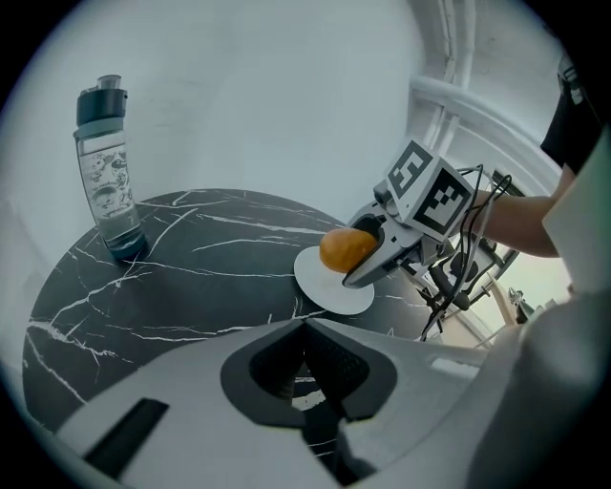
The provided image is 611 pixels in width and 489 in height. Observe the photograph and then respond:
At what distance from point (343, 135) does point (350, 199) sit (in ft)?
2.167

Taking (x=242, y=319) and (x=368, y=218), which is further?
(x=368, y=218)

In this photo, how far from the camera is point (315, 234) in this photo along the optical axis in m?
0.370

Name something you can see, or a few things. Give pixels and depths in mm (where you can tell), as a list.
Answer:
- food (346, 249): 182 mm
- bottle (108, 173)
- plate (325, 291): 225 mm

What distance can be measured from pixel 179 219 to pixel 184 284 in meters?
0.187

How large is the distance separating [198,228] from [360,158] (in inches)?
48.76

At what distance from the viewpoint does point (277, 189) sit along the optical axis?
743 millimetres

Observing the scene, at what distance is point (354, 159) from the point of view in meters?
1.011

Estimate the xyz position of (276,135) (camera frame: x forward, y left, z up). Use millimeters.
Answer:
(542, 126, 485)

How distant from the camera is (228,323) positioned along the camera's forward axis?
146 millimetres

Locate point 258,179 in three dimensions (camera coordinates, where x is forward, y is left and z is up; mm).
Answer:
(629, 220, 310)

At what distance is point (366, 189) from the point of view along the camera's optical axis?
1447 millimetres

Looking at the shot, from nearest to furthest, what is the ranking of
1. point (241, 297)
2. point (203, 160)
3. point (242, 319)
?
point (242, 319)
point (241, 297)
point (203, 160)

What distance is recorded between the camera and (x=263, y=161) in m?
0.589

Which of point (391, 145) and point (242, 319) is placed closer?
point (242, 319)

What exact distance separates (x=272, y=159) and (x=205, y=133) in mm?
313

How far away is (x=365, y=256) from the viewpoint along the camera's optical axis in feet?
0.590

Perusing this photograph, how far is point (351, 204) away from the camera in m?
1.441
